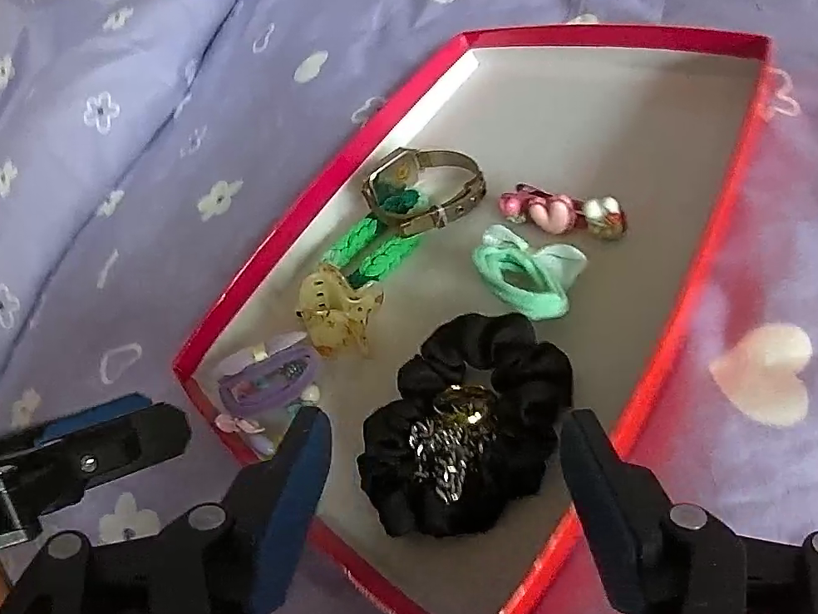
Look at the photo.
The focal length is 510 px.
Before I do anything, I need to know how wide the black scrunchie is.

8.1 cm

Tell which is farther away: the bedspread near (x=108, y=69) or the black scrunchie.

The bedspread

